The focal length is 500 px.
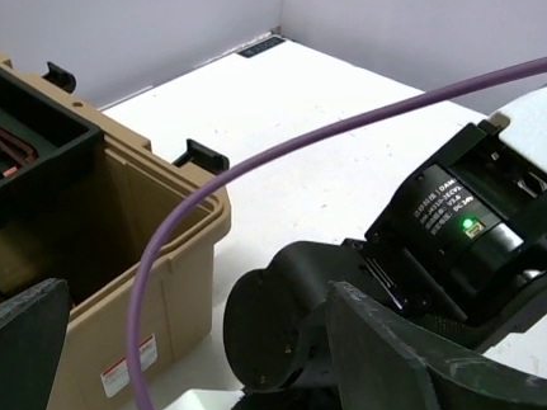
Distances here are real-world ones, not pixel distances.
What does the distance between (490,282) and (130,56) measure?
764mm

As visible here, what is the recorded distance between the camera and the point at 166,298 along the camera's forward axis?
14.84 inches

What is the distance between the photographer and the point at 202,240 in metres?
0.354

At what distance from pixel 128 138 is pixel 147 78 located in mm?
502

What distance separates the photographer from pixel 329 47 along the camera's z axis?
3.431 feet

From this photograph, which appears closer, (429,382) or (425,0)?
(429,382)

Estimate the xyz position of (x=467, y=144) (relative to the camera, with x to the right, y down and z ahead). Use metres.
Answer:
(0.091, -0.029, 0.251)

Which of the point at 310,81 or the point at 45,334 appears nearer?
the point at 45,334

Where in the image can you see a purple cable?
[182, 212]

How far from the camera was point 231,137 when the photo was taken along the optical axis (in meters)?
0.754

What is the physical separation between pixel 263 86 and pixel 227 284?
44.7 centimetres

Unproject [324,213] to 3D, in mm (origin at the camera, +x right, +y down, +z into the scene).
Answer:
(61, 12, 630)

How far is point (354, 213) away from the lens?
2.074 ft

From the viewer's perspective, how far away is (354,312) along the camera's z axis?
12.2cm

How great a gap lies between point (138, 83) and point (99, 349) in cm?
64.7

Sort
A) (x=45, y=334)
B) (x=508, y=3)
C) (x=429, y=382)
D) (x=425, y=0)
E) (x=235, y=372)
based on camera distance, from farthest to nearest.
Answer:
1. (x=425, y=0)
2. (x=508, y=3)
3. (x=235, y=372)
4. (x=45, y=334)
5. (x=429, y=382)

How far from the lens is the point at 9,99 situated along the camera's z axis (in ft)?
1.720

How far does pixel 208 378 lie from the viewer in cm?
45.0
